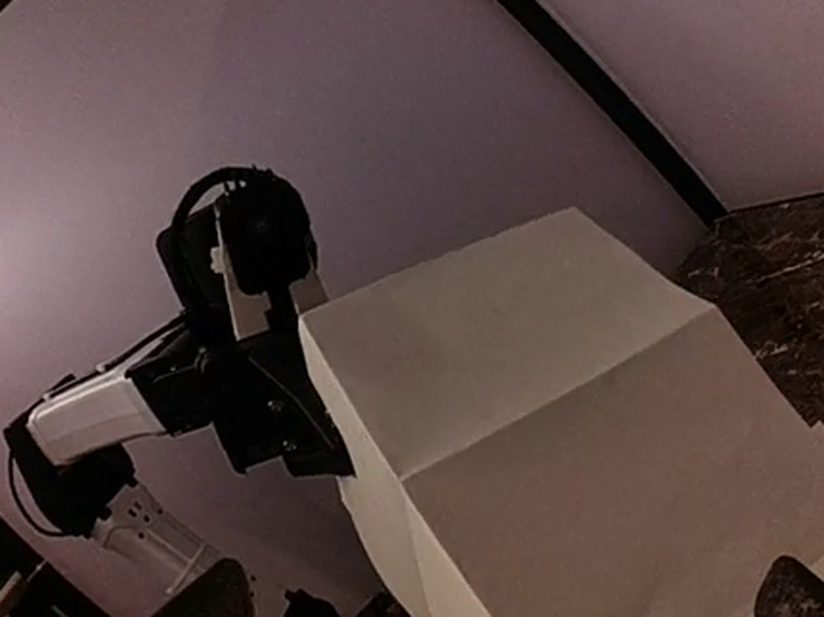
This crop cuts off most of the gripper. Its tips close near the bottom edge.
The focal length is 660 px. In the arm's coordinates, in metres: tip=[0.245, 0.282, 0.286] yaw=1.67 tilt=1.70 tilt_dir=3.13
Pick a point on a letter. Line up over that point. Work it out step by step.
Letter: at (559, 440)
Where the gripper would land: below the image
Error right in the image ≈ -0.007 m
Error up in the image ≈ 0.100 m
Image right, in the arm's axes = (cos(yaw), sin(yaw)) = (cos(1.67), sin(1.67)) = (-0.099, 0.995)
Image up, in the arm's axes = (-sin(yaw), cos(yaw)) = (-0.995, -0.099)
Move = error right × image right + error up × image up = -0.007 × (-0.099, 0.995) + 0.100 × (-0.995, -0.099) = (-0.099, -0.017) m
New position = tip + move = (0.245, 0.282) + (-0.099, -0.017) = (0.146, 0.265) m
Distance to move = √((-0.099)² + (-0.017)²) = 0.100 m
Lined up already (within 0.02 m)? 0.100 ≥ 0.02, so no
